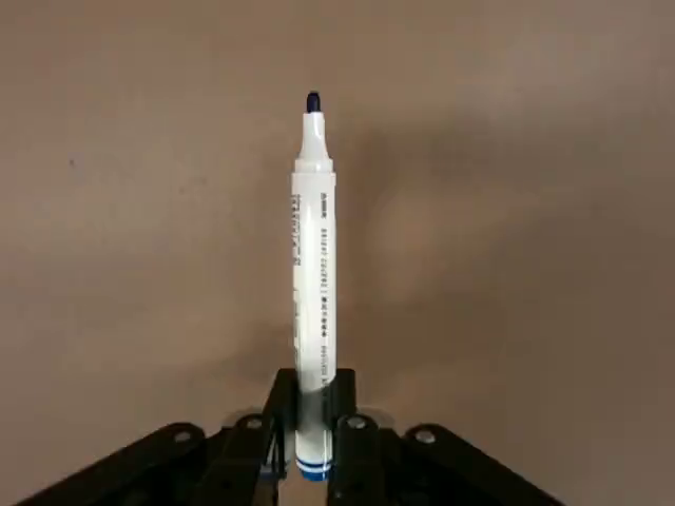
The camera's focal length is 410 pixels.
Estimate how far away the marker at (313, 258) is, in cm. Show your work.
Actual span ≈ 13.3 cm
Opposite edges: (311, 92), (317, 480)
Span in the image = √((317 - 311)² + (480 - 92)²) = 388 px
Distance from the camera = focal length · actual span / span in the image = 410 · 13.3 / 388 = 14.1 cm
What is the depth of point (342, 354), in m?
0.195
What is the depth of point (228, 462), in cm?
8.7
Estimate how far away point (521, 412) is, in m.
0.204
